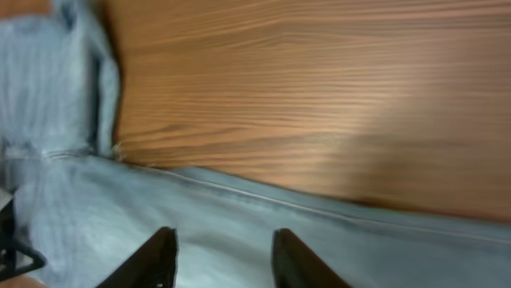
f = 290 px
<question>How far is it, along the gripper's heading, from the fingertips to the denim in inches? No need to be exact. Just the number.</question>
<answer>13</answer>
